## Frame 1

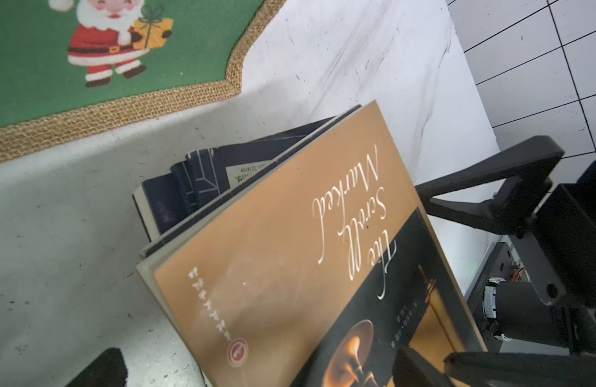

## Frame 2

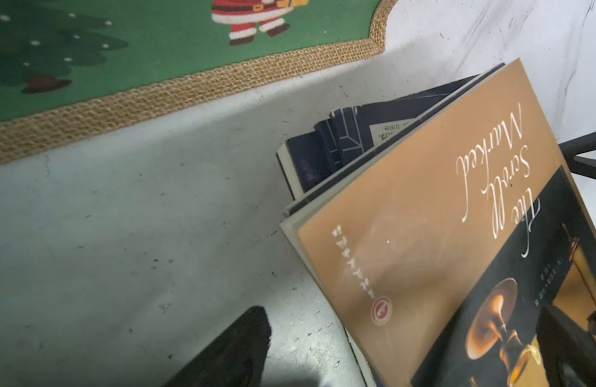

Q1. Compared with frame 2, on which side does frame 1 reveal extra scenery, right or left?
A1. Right

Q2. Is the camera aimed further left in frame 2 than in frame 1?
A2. Yes

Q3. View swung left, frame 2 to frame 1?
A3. No

